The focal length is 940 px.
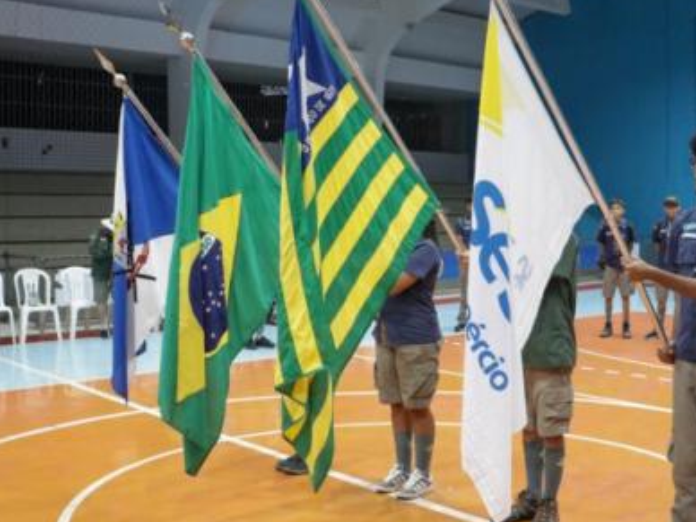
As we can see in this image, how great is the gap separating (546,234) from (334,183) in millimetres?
1319

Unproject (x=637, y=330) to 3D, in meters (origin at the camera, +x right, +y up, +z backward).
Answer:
(4.36, -1.06, -13.89)

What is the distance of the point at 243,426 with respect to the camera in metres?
8.07

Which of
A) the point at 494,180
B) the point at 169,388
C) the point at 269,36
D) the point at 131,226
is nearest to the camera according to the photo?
the point at 494,180

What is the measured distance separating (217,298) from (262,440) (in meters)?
2.08

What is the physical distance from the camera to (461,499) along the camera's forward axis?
575 centimetres

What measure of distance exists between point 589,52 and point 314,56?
832 inches

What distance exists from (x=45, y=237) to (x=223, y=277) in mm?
13355

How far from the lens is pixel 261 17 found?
2162 cm

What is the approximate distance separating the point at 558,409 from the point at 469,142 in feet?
78.9

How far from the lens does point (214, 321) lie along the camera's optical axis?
19.0 feet

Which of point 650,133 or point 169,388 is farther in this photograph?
point 650,133

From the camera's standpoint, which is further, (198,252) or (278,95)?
(278,95)

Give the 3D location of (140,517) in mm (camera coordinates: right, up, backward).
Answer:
(-1213, -1507, -5613)

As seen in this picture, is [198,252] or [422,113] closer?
[198,252]

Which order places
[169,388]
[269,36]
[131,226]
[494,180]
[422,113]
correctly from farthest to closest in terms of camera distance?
[422,113], [269,36], [131,226], [169,388], [494,180]

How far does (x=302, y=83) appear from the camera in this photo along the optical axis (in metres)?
5.48

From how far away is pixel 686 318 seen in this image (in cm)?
428

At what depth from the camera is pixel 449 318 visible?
52.0 ft

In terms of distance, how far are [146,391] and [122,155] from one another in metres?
3.52

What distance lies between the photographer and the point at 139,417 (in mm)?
8444

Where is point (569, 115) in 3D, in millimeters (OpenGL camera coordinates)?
(6213, 4078, -25952)

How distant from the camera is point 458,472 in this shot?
20.9 feet
